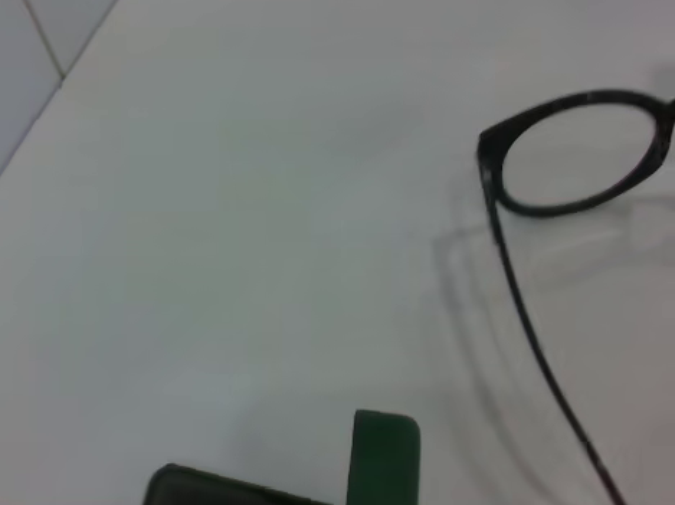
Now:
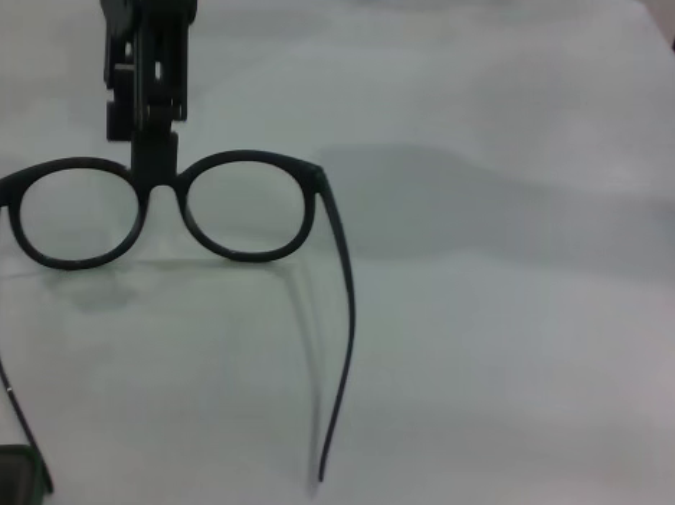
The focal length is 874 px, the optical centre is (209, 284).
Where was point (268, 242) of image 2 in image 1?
out of view
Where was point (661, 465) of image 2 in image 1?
out of view
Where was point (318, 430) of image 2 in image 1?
out of view
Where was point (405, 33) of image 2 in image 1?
out of view
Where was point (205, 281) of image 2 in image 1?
out of view
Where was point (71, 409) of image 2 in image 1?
[625, 433]
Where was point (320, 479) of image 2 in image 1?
out of view
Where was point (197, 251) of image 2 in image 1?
out of view
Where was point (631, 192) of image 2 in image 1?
out of view
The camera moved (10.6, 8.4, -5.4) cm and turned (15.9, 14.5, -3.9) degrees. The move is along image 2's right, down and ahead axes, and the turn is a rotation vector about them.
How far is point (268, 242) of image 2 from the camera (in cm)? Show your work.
Same point in image 1: out of view, so can't triangulate
Depth ≈ 42.5 cm
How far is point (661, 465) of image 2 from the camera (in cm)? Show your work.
Same point in image 1: out of view, so can't triangulate
Depth ≈ 29.6 cm
